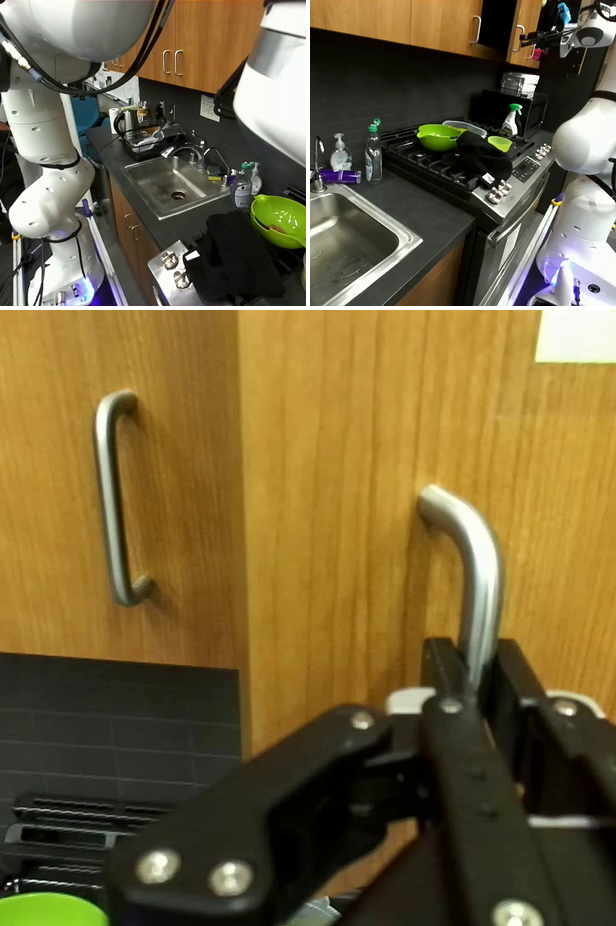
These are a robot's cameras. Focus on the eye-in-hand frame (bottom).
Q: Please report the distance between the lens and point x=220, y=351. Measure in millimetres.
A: 281 mm
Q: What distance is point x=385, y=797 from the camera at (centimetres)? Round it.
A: 12 cm
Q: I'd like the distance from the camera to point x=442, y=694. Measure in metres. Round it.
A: 0.14 m
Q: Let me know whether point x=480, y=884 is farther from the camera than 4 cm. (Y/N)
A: Y
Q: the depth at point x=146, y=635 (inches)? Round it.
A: 14 in
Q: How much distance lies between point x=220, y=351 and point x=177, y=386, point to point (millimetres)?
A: 26 mm
